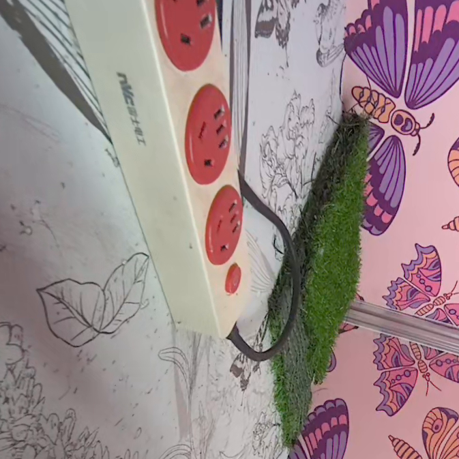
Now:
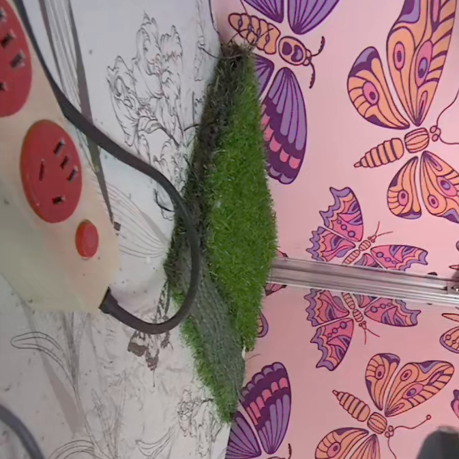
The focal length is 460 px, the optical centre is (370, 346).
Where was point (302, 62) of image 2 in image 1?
[410, 132]
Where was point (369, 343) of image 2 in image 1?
[430, 395]
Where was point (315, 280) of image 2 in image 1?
[386, 326]
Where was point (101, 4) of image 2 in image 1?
[268, 86]
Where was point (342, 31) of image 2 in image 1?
[451, 110]
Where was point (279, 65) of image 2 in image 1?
[389, 132]
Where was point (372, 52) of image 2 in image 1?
out of view
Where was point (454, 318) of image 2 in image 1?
out of view
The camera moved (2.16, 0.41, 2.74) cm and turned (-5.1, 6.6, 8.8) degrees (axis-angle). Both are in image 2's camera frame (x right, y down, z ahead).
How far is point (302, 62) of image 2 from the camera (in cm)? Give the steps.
Match in image 1: (410, 132)
Lens distortion: small, but non-square pixels can throw off triangulation
Depth: about 53.4 cm
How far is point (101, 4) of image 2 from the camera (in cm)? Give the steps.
Match in image 1: (268, 86)
Lens distortion: small, but non-square pixels can throw off triangulation
Depth: about 26.2 cm
